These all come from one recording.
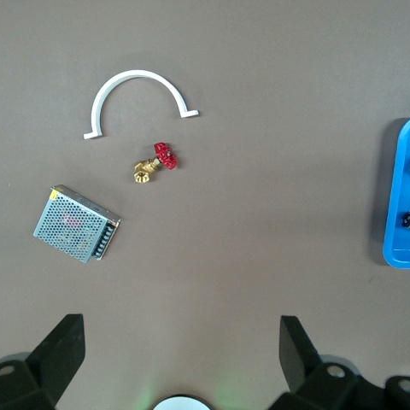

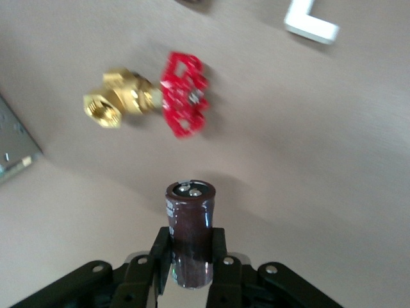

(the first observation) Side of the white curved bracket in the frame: left.
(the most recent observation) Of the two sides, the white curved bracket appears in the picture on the right.
